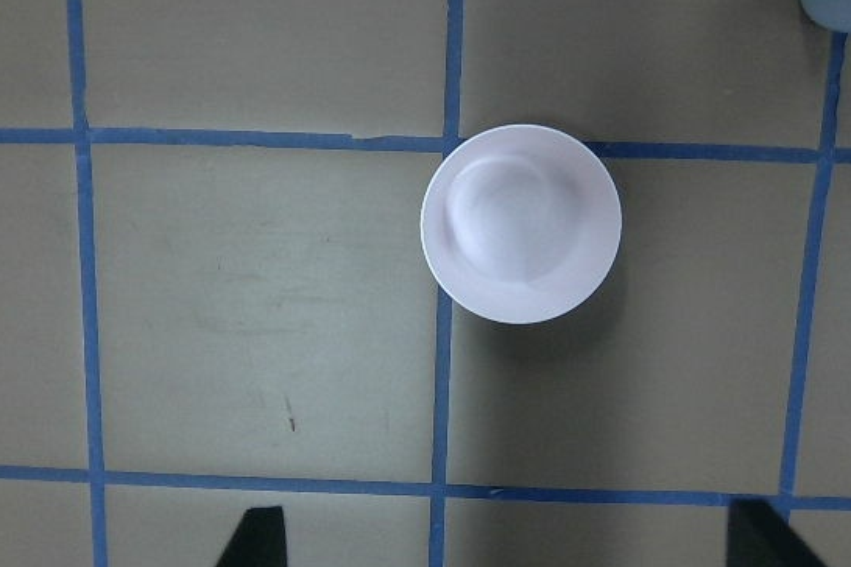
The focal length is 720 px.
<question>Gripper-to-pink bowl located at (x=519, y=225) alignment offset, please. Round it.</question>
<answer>1in right and 2in up, roughly.</answer>
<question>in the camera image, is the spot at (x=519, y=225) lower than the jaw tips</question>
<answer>No.</answer>
